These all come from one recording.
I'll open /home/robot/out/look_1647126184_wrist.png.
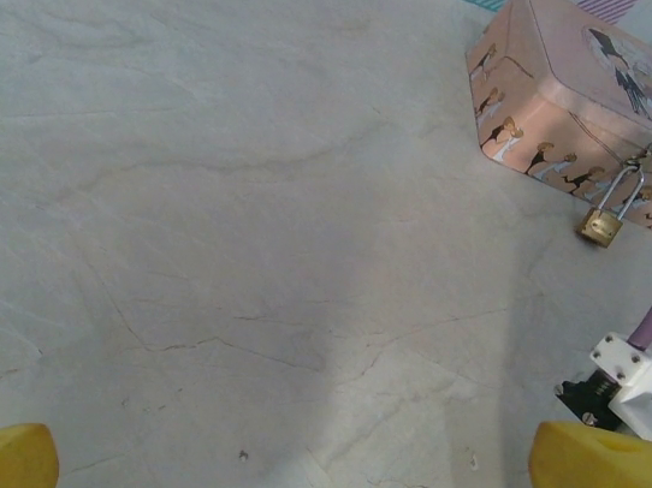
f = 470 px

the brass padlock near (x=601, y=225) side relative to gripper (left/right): right
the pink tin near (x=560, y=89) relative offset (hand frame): right: 21.3 cm, then up: 3.9 cm, then forward: 32.3 cm
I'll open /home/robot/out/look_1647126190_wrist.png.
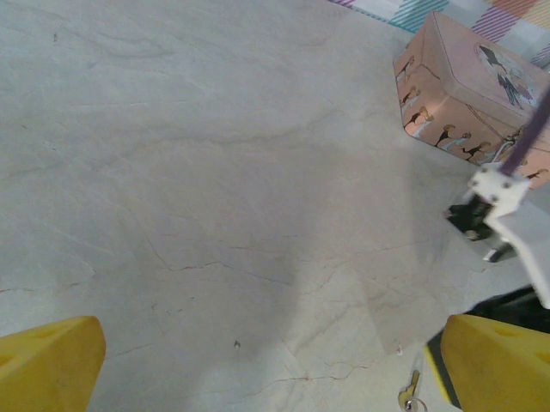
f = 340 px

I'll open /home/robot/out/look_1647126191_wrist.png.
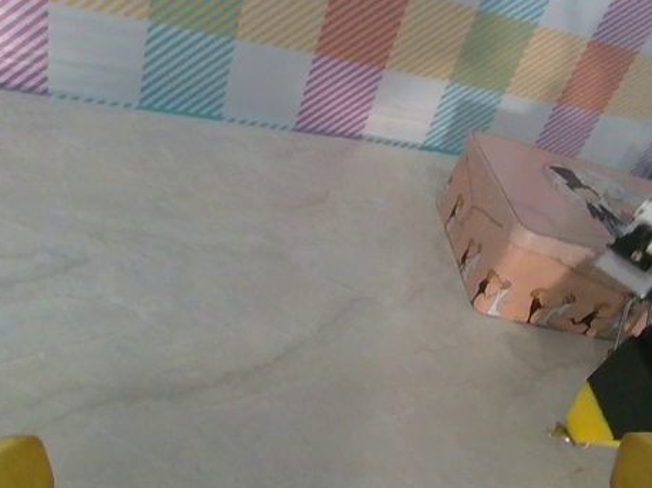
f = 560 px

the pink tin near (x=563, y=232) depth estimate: 42.5 cm
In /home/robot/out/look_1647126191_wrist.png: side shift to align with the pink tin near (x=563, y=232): right: 18.0 cm
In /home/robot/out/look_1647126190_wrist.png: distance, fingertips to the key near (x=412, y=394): 22.4 cm
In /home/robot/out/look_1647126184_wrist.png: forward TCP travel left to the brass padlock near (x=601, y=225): 31.9 cm
